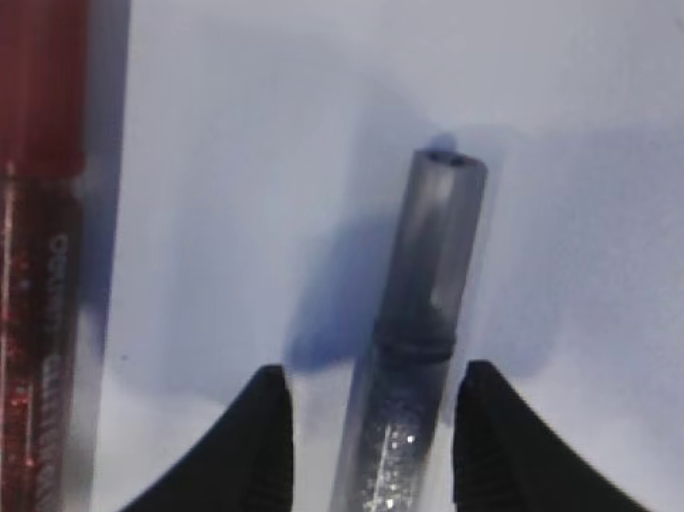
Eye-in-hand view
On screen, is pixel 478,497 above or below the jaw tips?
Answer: Below
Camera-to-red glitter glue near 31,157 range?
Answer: About 10.1 centimetres
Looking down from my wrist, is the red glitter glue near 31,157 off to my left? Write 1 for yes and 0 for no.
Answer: 1
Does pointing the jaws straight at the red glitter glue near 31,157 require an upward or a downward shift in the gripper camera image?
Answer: Up
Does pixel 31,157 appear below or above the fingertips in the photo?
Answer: Above
